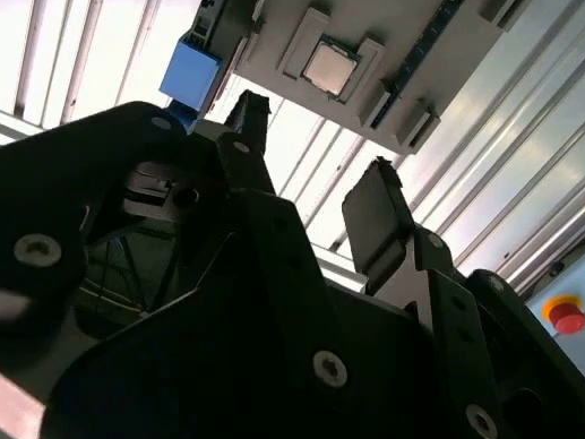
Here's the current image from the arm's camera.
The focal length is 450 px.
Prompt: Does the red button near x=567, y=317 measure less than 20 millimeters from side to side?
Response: nope

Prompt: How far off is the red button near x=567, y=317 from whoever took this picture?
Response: 40.8 centimeters or so.

